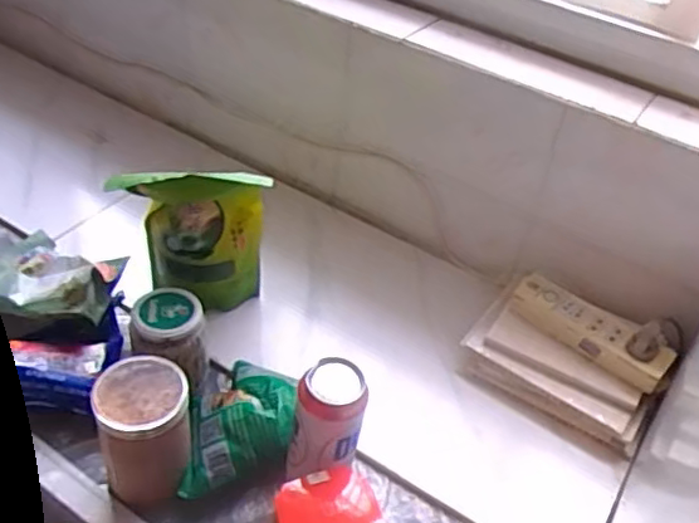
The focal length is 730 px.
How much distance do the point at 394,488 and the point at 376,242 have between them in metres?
0.413

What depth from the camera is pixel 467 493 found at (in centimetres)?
86.0

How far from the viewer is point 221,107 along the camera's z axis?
1.169m

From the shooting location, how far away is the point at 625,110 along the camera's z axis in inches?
33.34

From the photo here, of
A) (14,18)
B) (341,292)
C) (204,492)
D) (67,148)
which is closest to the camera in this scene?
(204,492)

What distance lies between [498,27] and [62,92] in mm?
767

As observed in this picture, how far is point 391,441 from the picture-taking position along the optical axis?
0.908 metres

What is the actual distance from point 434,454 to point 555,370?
17.7 cm

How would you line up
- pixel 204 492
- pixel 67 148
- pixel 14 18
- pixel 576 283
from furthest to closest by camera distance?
1. pixel 14 18
2. pixel 67 148
3. pixel 576 283
4. pixel 204 492

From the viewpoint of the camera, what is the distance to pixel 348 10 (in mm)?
970

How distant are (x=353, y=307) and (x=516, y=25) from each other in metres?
0.435

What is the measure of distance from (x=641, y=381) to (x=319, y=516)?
0.413 m

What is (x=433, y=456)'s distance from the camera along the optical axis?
88.3 centimetres

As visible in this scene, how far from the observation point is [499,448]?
33.70 inches

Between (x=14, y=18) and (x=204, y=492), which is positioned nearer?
(x=204, y=492)

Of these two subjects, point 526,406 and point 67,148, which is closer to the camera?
point 526,406

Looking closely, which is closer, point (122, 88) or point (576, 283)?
point (576, 283)

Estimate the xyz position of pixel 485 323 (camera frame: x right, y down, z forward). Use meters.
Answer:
(0.167, 0.076, 0.891)

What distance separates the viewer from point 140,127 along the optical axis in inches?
47.86

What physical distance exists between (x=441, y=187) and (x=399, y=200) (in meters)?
0.073

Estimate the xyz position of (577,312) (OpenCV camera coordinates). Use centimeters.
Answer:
(27.2, 6.1, 87.0)

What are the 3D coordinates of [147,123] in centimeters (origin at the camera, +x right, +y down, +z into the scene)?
(-34.1, -23.3, 123.2)

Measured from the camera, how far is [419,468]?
0.885m
